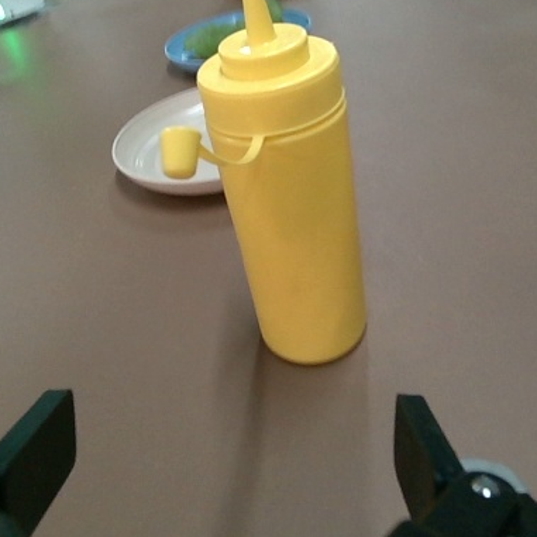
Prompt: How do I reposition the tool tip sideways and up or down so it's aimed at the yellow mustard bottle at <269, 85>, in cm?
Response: Right: 0.9 centimeters, up: 10.0 centimeters

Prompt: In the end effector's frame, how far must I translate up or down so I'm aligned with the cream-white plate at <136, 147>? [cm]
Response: Up: 7.4 centimeters

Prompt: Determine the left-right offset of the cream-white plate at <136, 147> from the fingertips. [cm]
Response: Left: 12.0 centimeters

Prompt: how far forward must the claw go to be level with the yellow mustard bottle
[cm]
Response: 5.6 centimeters

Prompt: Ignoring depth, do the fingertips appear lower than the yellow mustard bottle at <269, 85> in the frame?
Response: Yes

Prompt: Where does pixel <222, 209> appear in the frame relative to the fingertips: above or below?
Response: Above

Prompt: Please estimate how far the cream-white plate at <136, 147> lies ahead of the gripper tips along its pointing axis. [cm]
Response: 37.4 centimeters

